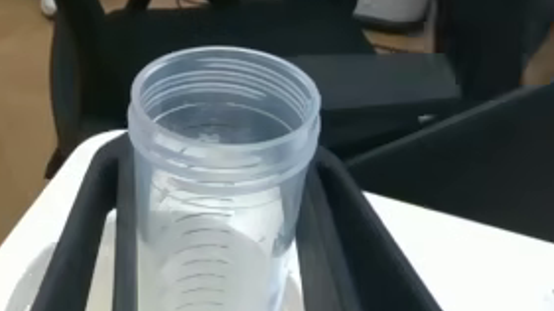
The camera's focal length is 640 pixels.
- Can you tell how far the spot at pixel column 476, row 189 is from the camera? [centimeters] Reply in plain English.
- In this image, the depth of the spot at pixel column 476, row 189 is roughly 52.3 cm.
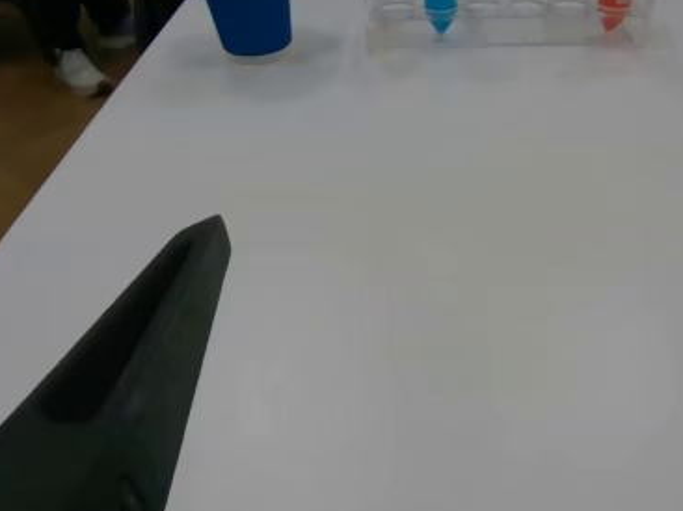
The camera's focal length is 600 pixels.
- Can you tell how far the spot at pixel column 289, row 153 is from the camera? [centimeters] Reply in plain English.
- In this image, the depth of the spot at pixel column 289, row 153 is roughly 41.0 cm.
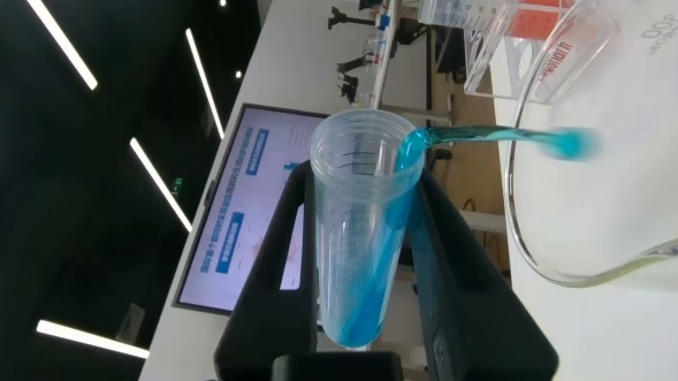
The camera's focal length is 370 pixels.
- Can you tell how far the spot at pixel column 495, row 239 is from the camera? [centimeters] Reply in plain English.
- In this image, the depth of the spot at pixel column 495, row 239 is roughly 204.2 cm.
